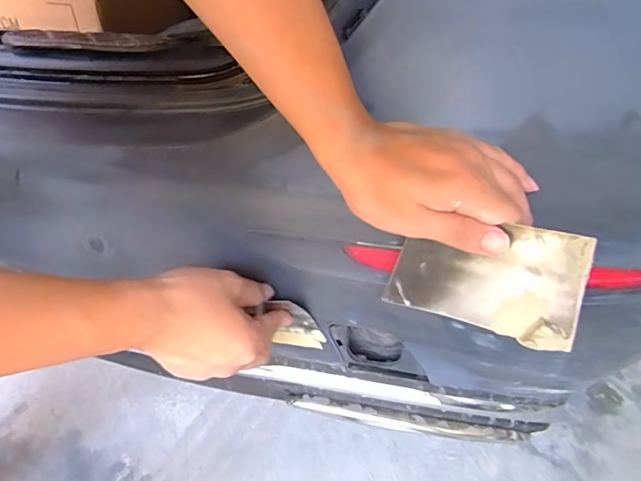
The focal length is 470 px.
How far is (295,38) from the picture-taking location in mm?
267

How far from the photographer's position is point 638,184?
0.351 meters

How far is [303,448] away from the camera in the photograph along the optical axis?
85.6 centimetres

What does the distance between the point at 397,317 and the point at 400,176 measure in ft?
0.509

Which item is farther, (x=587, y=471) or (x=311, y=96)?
(x=587, y=471)

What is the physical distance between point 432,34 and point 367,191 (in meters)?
0.135

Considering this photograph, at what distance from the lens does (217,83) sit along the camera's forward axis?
444mm

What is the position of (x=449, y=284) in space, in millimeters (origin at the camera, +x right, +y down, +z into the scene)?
(90, 31, 331)

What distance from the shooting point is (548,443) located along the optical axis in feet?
2.824

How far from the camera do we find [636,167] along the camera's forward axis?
13.92 inches

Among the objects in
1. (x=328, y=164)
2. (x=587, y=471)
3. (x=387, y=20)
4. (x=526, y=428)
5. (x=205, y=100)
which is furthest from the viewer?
(x=587, y=471)

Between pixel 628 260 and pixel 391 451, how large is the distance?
60.3 cm

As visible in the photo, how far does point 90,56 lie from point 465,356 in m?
0.469

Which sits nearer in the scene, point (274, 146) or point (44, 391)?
point (274, 146)

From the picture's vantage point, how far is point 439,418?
1.577 ft

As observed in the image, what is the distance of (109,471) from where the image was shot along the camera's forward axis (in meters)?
0.803

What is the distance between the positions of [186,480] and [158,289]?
623mm

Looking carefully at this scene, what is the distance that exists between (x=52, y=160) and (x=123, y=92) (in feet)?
0.312

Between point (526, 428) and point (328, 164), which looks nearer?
point (328, 164)

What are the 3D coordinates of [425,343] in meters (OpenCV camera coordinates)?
(0.096, 0.094, 0.432)

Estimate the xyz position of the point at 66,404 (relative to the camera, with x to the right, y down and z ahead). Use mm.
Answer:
(-492, 317, 918)

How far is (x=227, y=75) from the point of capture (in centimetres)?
44.5

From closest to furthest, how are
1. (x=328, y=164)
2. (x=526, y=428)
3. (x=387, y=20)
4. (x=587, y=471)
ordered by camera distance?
1. (x=328, y=164)
2. (x=387, y=20)
3. (x=526, y=428)
4. (x=587, y=471)
